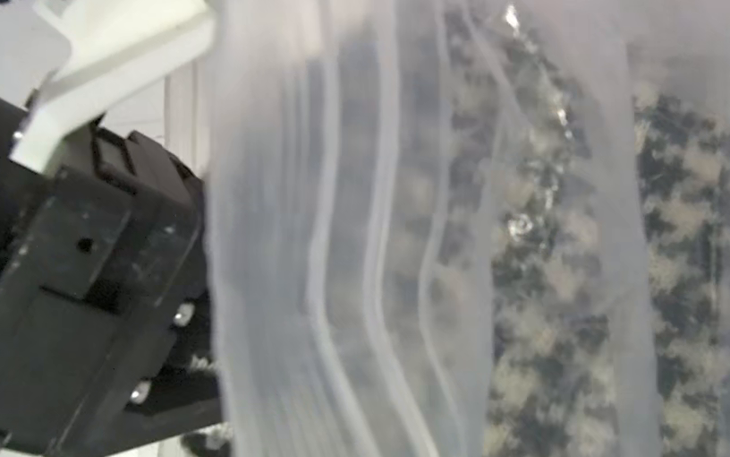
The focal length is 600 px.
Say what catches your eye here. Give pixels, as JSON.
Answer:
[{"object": "scarf", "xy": [676, 277]}]

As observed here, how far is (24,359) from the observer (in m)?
0.143

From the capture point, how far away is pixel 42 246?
13.4 centimetres

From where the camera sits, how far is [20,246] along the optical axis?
13.4cm

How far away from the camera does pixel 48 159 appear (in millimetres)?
140

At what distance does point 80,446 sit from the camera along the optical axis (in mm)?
158

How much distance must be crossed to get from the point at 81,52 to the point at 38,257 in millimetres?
44

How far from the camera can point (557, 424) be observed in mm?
236

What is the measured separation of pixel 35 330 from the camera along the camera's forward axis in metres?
0.141

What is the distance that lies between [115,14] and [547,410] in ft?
0.643

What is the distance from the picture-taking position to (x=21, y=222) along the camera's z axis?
138 mm

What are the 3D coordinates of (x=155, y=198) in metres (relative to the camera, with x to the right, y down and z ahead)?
(-0.049, -0.007, 0.147)

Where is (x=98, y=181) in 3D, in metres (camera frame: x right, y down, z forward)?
(-0.057, -0.010, 0.137)
